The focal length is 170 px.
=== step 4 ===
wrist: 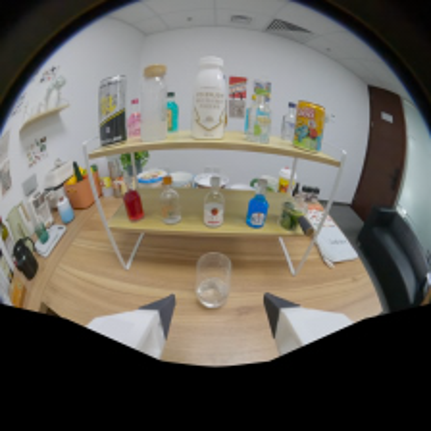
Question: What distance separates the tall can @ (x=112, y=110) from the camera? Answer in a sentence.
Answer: That's 0.202 m.

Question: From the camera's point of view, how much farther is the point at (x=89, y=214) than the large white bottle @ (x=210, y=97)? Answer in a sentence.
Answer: I'd say 0.417 m.

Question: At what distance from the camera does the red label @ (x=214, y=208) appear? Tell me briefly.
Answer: 0.309 m, roughly.

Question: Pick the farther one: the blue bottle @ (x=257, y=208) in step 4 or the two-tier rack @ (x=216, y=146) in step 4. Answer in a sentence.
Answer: It would be the blue bottle.

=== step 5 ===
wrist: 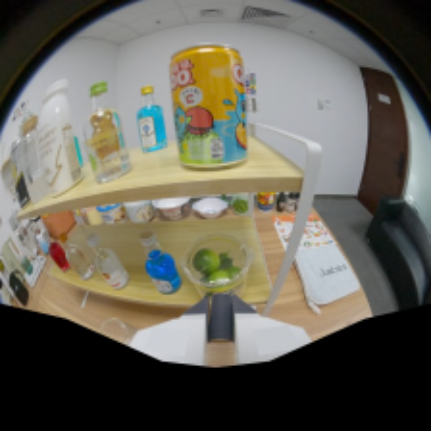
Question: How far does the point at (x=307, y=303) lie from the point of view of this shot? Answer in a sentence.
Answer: It's about 0.321 m away.

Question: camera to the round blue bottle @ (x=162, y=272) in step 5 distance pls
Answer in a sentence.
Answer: The round blue bottle @ (x=162, y=272) in step 5 sits about 0.188 m away.

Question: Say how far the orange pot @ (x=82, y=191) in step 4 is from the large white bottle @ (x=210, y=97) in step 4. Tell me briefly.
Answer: About 0.736 m apart.

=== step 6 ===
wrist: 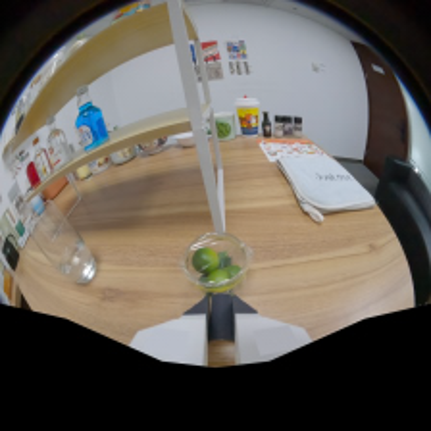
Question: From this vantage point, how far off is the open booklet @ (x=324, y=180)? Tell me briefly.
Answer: 0.273 m, roughly.

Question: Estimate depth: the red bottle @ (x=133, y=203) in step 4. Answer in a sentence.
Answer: I'd say 0.316 m.

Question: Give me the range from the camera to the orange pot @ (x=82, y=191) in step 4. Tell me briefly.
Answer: Around 0.593 m.

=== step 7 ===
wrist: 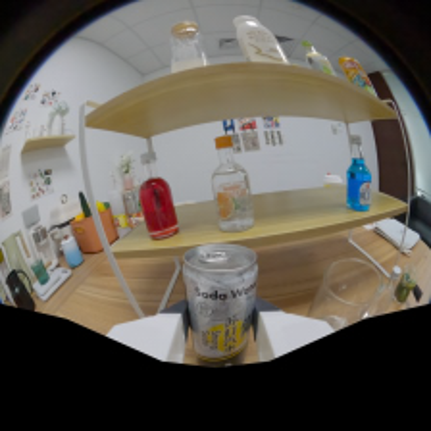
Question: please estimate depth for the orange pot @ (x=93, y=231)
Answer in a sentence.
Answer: I'd say 0.522 m.

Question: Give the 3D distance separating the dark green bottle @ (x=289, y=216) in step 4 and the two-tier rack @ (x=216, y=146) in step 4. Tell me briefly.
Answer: About 0.198 m.

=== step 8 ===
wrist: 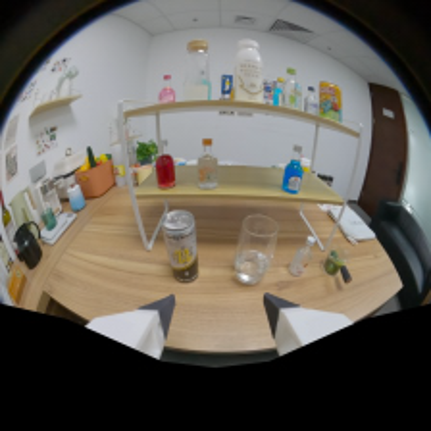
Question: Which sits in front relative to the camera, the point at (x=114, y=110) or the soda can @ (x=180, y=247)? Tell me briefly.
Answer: The soda can @ (x=180, y=247), it seems.

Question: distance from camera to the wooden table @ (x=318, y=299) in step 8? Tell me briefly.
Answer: Looks like 0.276 m.

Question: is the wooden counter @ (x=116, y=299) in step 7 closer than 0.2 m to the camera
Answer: No.

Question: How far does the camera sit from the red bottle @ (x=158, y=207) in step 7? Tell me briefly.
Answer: 0.174 m from the camera.

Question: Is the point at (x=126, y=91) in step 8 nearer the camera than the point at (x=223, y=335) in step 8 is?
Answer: No.

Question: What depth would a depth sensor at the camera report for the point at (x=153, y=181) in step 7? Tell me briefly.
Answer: Maybe 0.172 m.

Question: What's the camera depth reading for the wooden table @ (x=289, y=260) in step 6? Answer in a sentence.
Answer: The wooden table @ (x=289, y=260) in step 6 sits about 0.191 m away.

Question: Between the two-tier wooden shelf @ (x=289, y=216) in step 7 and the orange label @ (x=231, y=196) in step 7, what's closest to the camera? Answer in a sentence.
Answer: The orange label is closer to the camera.

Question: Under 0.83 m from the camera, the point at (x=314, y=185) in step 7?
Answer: No.

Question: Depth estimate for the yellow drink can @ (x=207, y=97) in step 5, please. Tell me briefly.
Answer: Close to 0.083 m.

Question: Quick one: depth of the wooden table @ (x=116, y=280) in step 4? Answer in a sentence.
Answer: It's roughly 0.379 m from the lens.

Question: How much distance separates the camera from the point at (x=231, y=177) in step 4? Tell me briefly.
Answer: 2.175 m.

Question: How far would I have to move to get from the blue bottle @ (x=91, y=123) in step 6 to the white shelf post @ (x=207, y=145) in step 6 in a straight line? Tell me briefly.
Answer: ~0.149 m

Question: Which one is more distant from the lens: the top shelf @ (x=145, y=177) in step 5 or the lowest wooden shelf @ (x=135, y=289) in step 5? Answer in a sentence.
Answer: The lowest wooden shelf is more distant.

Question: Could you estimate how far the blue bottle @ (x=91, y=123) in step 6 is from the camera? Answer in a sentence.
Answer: It's about 0.133 m away.

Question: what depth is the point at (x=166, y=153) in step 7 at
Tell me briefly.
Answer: Close to 1.879 m.

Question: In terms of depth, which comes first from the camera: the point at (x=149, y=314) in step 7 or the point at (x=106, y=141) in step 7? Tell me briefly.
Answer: Closer: the point at (x=149, y=314) in step 7

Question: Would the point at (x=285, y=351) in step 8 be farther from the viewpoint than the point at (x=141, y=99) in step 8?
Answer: No.

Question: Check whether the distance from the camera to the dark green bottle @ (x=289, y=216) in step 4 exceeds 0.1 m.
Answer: Yes.

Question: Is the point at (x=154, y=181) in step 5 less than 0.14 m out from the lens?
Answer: Yes.

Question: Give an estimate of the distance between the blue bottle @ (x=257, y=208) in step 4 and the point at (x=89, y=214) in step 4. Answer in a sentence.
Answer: It comes to 0.730 m.

